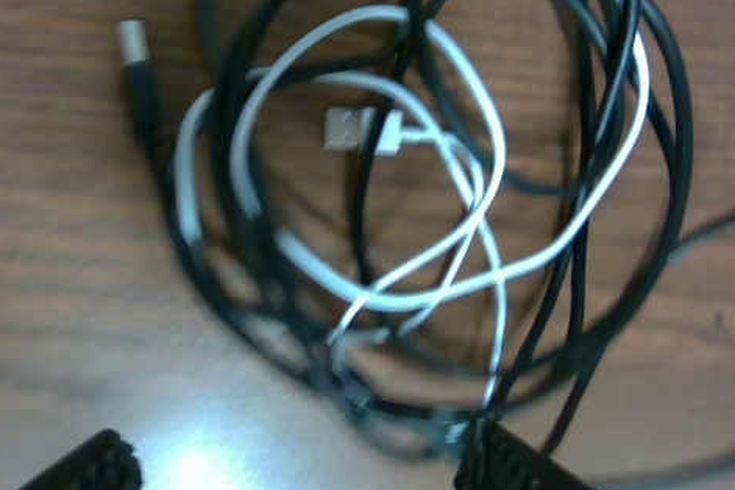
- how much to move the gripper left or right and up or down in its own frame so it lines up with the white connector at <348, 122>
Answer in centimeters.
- right 1.7 cm / up 4.5 cm
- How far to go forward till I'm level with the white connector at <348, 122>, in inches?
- 4.0 in
